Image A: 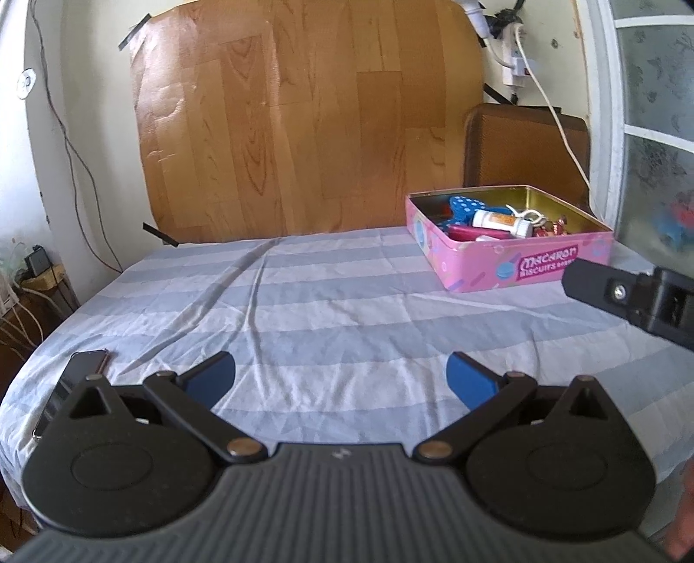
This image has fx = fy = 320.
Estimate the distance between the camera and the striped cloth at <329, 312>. 399 mm
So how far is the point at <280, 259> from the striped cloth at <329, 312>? 208 mm
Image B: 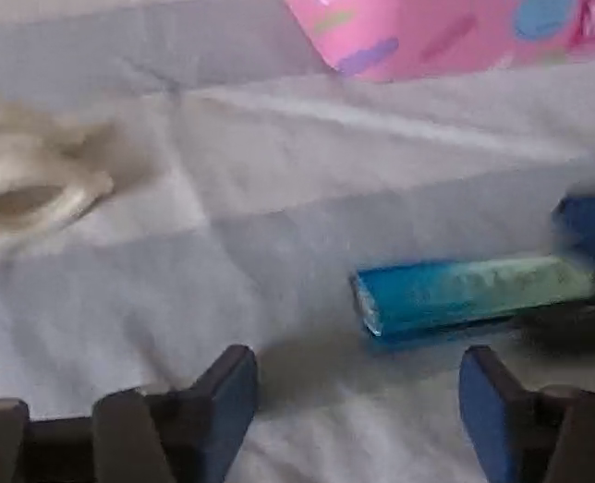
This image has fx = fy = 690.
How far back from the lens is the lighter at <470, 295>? 171 mm
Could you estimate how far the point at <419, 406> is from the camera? 161 mm
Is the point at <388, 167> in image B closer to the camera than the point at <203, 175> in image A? Yes
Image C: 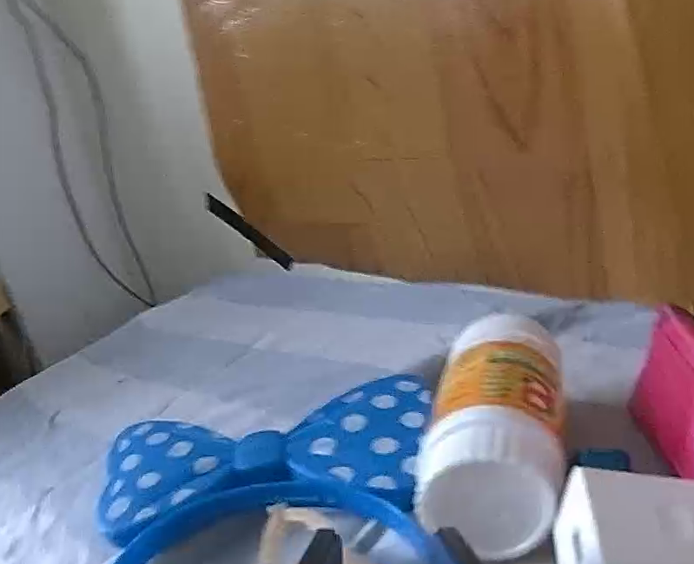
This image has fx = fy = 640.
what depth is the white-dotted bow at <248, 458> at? 243 mm
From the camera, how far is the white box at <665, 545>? 132 mm
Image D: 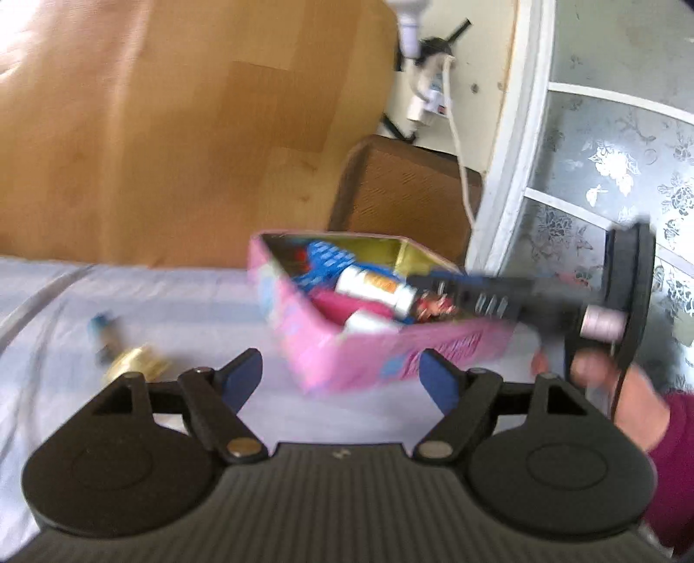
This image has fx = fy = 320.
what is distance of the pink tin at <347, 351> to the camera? 268 mm
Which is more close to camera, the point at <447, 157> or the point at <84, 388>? The point at <84, 388>
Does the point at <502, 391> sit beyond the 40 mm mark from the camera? Yes
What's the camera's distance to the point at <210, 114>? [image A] 557 mm
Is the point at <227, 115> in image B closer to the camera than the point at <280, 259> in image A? Yes
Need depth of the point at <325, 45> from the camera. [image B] 234 mm
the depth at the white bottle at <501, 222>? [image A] 500 mm
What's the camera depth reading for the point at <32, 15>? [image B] 249 mm
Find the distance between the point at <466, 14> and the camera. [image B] 215 mm
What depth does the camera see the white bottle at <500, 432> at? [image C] 177 mm
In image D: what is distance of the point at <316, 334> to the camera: 270 mm
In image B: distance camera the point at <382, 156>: 212 mm
